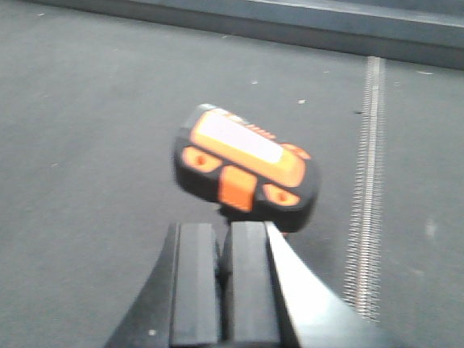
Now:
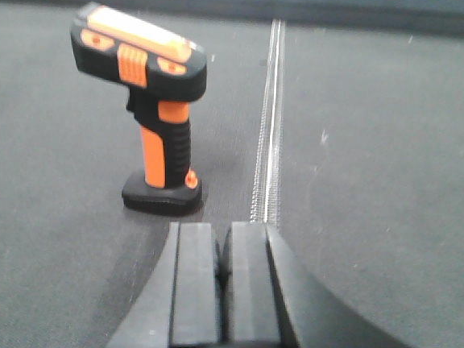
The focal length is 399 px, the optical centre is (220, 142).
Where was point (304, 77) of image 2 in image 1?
[405, 138]
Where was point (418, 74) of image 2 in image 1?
out of view
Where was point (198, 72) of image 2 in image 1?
[309, 201]
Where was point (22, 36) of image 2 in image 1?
[110, 60]
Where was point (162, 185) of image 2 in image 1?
hidden
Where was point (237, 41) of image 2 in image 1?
[328, 81]
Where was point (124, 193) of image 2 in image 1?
hidden
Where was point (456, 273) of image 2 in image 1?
out of view
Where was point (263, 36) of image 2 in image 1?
[357, 76]
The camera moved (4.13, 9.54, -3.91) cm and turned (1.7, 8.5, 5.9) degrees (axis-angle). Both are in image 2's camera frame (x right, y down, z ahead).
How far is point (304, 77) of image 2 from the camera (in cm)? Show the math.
Same point in image 1: (405, 138)
Lens distortion: small
Corrected for the turn = (405, 138) rotated by (-1.7, -8.5, -5.9) degrees = (337, 135)
Disparity in y = 135 - 77 = 58 px
Pixels from centre = 135 - 142 = -7 px
Depth = (focal length * move down - pixels from centre * move ahead) / disparity = (399 * 9.54 - (-7) * (-3.91)) / 58 = (3806.46 - 27.37) / 58 = 3779.09 / 58 = 65.2 cm
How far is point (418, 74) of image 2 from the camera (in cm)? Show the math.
Same point in image 1: out of view, so can't triangulate
Estimated depth ~ 67.7 cm
